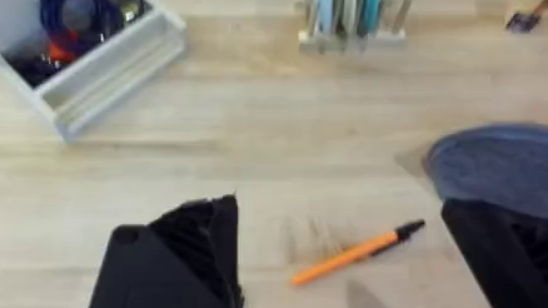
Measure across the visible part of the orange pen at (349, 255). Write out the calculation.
Real span ≈ 14.2 cm
Edge pixels: (292, 280), (423, 225)
Span in the image = √((423 - 292)² + (280 - 225)²) = 142 px
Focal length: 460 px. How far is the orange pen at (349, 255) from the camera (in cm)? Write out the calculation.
Distance = focal length · real span / span in the image = 460 · 14.2 / 142 = 46.0 cm
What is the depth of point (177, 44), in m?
0.532
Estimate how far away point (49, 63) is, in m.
0.499
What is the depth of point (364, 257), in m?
0.440
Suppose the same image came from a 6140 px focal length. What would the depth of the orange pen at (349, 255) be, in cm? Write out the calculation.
Distance = focal length · real span / span in the image = 6140 · 14.2 / 142 = 614.0 cm
